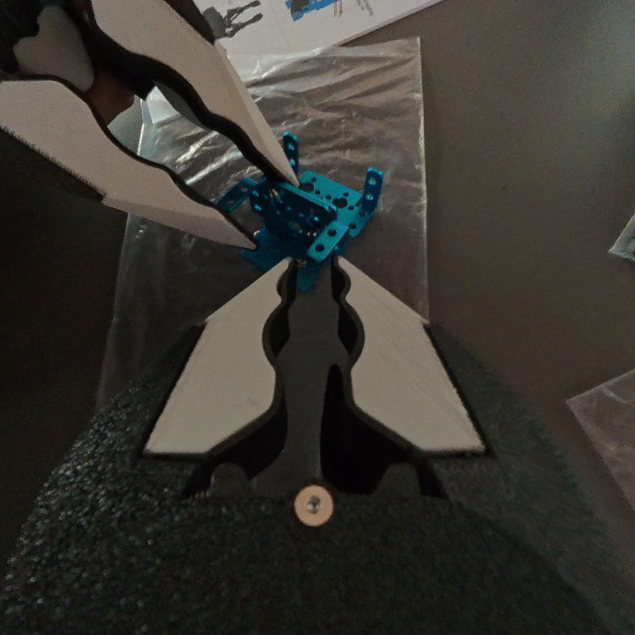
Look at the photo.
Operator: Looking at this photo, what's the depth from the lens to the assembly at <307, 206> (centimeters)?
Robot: roughly 14.9 centimeters
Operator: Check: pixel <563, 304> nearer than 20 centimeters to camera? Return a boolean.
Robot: true
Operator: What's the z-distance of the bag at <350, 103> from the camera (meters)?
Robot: roughly 0.189 meters
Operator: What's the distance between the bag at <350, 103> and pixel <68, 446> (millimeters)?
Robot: roughly 250 millimeters
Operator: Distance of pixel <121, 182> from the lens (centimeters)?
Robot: roughly 12.1 centimeters
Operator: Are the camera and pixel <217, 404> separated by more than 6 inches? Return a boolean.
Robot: false
